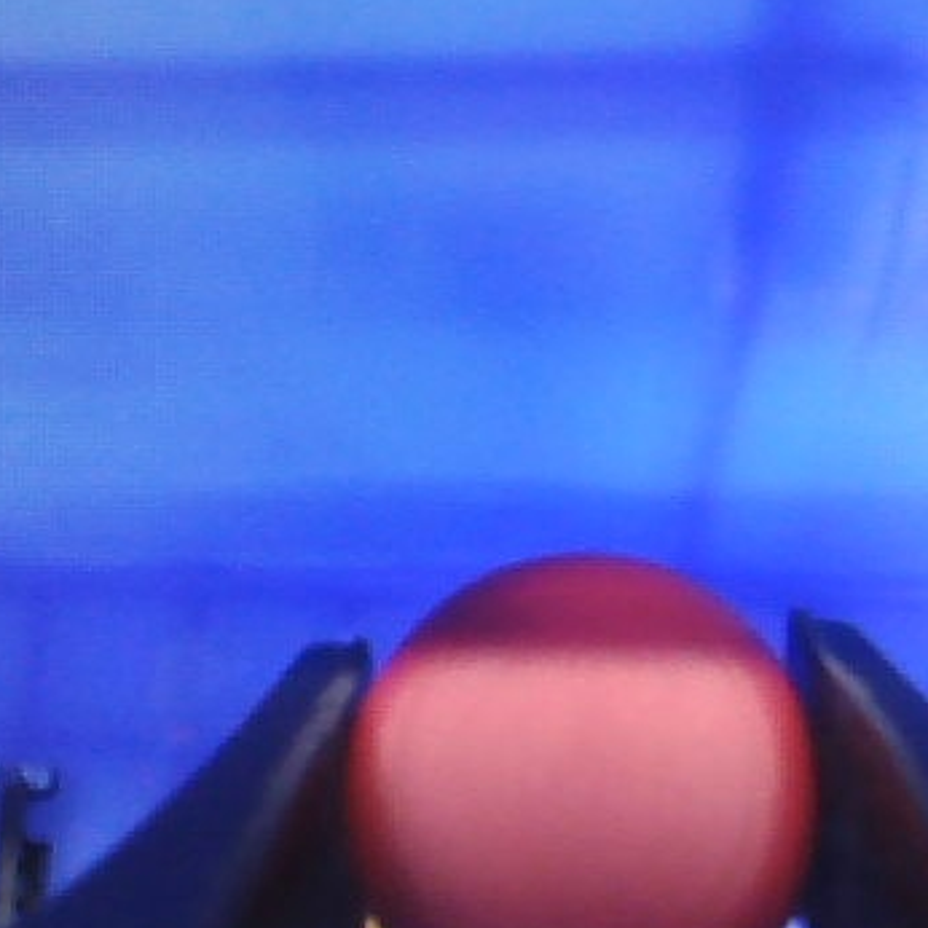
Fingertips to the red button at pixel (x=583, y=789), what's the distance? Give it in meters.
0.021 m
